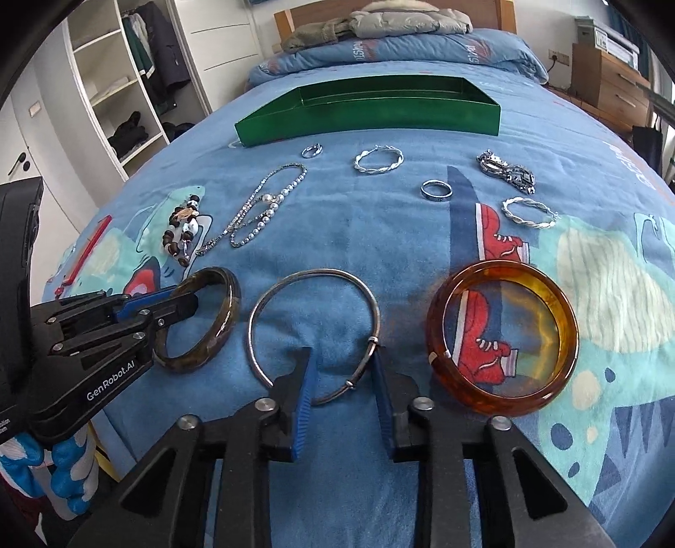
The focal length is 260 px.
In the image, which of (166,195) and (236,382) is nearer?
(236,382)

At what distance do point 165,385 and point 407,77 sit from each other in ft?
1.650

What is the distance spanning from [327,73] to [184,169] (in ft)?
2.506

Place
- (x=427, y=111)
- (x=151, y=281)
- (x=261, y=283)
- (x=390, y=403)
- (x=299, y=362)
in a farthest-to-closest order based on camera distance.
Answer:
(x=427, y=111) > (x=151, y=281) > (x=261, y=283) > (x=299, y=362) > (x=390, y=403)

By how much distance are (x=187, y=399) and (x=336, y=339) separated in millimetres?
87

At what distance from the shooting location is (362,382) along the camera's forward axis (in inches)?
4.04

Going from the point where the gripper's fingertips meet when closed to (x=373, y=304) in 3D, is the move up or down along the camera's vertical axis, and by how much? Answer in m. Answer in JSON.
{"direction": "up", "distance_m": 0.029}

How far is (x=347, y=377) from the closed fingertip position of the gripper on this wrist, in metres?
0.025

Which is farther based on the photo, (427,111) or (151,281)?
(427,111)

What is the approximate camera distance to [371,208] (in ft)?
0.513

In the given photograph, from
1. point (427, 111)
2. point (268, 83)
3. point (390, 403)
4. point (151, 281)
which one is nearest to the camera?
point (390, 403)

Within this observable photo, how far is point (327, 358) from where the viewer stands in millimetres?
111

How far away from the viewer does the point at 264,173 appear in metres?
0.220

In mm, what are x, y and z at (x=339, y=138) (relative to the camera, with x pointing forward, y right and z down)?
(231, -5, -150)

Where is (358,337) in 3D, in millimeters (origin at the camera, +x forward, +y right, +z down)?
(113, 7, 22)

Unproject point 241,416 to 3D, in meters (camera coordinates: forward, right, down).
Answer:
(0.067, -0.031, 0.039)

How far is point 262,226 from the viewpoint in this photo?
173 mm

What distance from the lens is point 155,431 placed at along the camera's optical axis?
0.103 metres

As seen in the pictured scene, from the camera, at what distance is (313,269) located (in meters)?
0.139

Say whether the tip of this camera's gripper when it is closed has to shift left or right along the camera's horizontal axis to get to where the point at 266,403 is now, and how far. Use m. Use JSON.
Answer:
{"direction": "left", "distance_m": 0.025}

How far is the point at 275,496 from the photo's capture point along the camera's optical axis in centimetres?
8.0

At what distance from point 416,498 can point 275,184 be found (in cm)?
22.9

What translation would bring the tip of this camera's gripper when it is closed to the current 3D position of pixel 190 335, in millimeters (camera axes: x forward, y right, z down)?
(4, -92, -8)

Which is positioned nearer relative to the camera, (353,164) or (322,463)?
(322,463)

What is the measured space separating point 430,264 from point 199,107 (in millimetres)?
1720

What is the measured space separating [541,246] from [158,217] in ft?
1.162

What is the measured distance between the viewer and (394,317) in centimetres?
11.4
